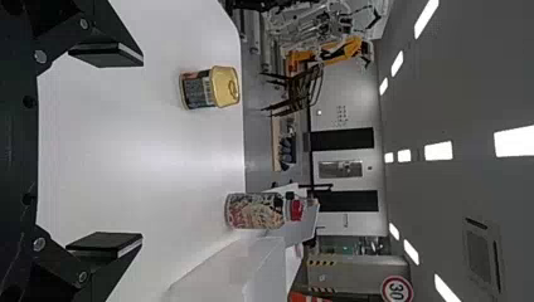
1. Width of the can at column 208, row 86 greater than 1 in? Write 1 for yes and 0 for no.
1
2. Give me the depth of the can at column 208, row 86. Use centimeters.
It's 35.2 cm away.
